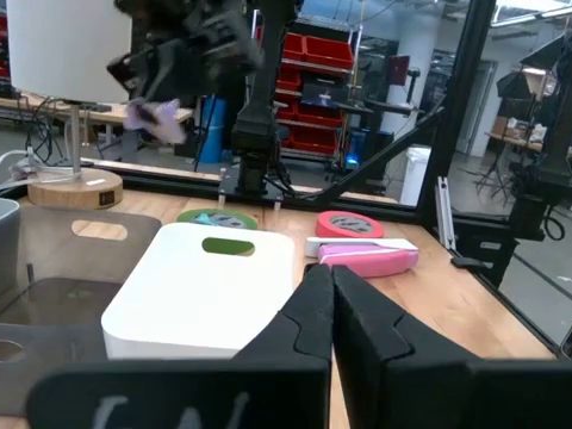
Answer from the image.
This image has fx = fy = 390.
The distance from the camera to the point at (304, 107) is 4906 mm.
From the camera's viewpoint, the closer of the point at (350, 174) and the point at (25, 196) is the point at (25, 196).
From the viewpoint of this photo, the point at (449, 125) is 740 mm away.
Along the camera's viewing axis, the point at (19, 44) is 545 mm out.
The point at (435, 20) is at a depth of 4185 mm.
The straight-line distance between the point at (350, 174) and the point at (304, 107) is 4310 mm.
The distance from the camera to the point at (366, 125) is 4692 mm.
